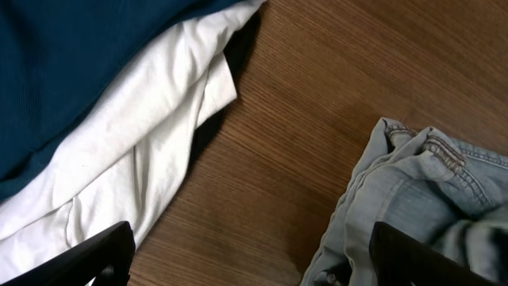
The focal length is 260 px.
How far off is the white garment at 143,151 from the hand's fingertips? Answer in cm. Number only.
10.8

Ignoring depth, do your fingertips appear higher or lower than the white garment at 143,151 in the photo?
lower

